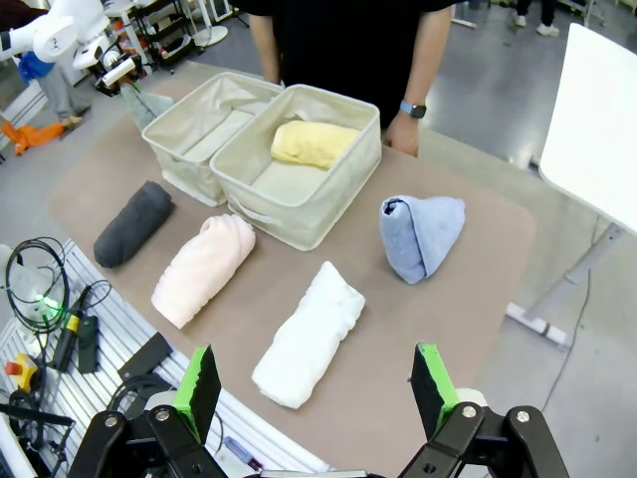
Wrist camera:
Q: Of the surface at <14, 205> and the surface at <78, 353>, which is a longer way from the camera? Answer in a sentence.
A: Comparing how far the surface at <14, 205> and the surface at <78, 353> are from the camera, the farther is the surface at <14, 205>.
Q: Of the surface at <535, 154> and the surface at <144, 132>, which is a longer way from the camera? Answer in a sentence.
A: Comparing how far the surface at <535, 154> and the surface at <144, 132> are from the camera, the farther is the surface at <535, 154>.
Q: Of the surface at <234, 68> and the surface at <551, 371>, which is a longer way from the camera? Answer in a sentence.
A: Comparing how far the surface at <234, 68> and the surface at <551, 371> are from the camera, the farther is the surface at <234, 68>.
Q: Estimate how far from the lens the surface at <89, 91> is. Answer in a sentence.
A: The surface at <89, 91> sits 2.86 m from the camera.
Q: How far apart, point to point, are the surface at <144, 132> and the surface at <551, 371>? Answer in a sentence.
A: The segment joining the surface at <144, 132> and the surface at <551, 371> has a length of 1.72 m.
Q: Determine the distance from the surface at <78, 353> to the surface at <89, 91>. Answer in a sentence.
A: A string stretched from the surface at <78, 353> to the surface at <89, 91> would measure 3.24 m.
